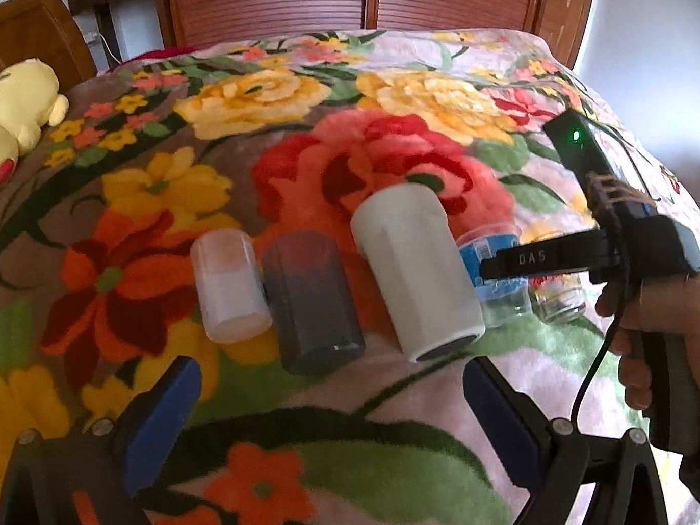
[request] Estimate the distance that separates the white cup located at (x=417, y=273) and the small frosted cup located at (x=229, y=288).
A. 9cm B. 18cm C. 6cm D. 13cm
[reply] D
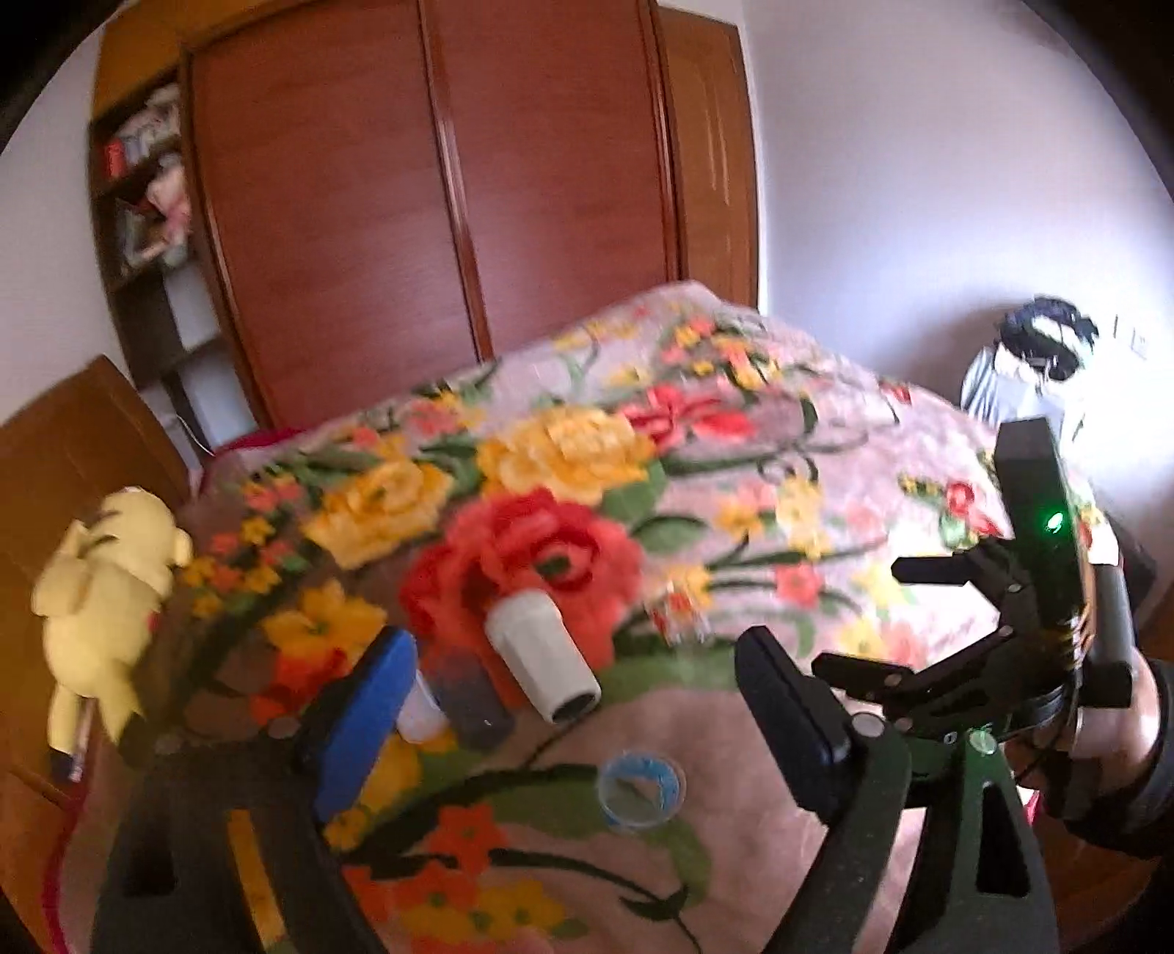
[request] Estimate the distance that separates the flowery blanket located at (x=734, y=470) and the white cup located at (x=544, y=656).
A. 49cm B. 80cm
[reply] A
